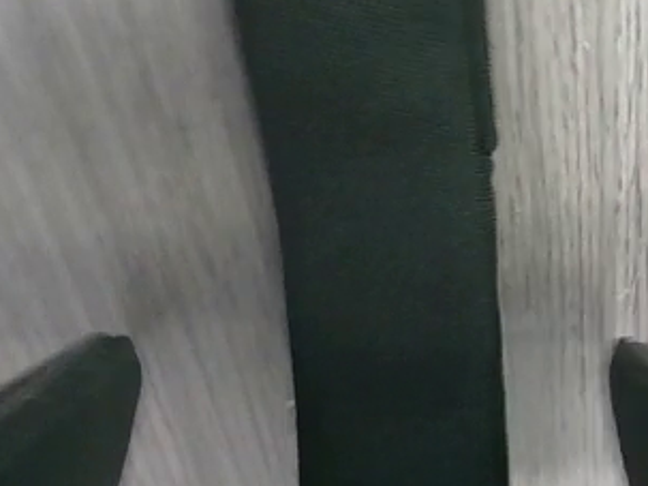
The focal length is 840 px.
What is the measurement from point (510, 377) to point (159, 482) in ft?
0.250

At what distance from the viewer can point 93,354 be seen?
5.31 inches

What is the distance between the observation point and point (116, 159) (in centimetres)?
14.0

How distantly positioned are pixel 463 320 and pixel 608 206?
0.032m

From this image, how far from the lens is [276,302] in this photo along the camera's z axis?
15.4cm

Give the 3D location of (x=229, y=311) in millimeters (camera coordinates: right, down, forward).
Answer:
(-17, 12, 155)

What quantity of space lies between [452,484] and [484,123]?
0.225ft

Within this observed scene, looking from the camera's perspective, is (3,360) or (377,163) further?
(3,360)

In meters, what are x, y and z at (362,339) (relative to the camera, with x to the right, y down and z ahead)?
(0.007, 0.017, 0.147)

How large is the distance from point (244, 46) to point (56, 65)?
0.096ft

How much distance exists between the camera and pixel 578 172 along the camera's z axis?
0.138 m

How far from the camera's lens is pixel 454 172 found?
0.444 ft

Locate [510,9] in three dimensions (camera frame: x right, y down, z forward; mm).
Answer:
(28, -35, 125)

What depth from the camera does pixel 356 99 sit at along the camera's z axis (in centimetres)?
13.1

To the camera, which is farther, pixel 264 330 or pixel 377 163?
pixel 264 330

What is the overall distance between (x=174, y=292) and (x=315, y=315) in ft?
0.087

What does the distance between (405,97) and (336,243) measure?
2.7 centimetres

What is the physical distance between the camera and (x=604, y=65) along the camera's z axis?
5.07 inches

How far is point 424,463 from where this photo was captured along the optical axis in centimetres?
15.4

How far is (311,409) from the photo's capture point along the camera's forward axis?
0.154 metres
